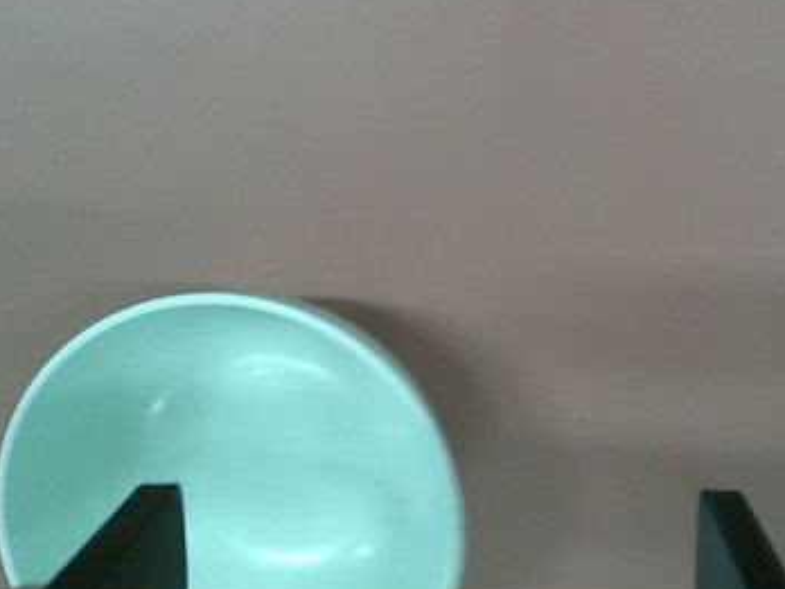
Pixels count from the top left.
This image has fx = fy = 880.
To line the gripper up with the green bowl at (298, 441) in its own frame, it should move 5.8 centimeters left and 4.0 centimeters down.
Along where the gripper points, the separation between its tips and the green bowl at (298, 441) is 12.8 centimeters.
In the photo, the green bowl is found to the left of the gripper.
